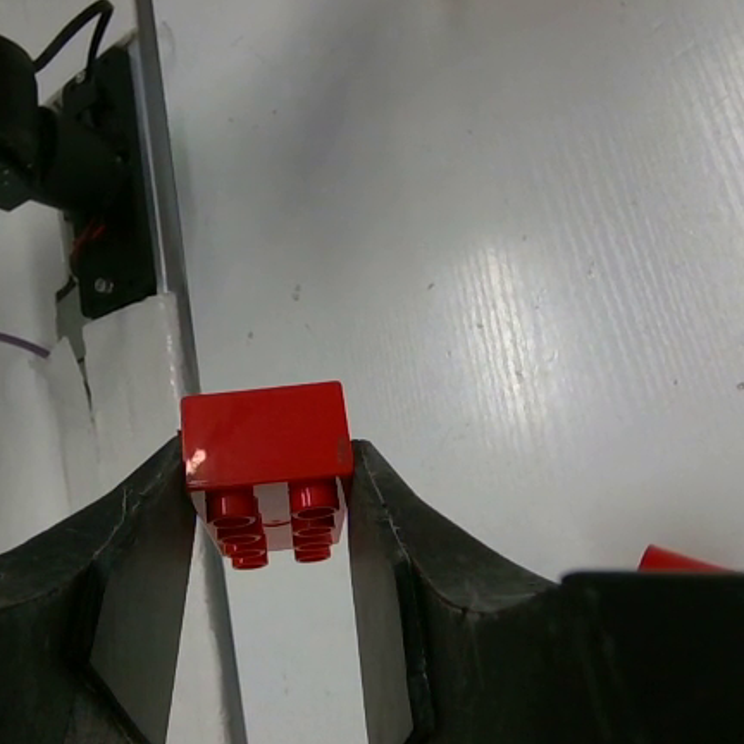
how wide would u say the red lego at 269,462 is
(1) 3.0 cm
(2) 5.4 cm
(1) 3.0 cm
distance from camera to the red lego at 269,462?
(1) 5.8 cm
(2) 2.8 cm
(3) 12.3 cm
(3) 12.3 cm
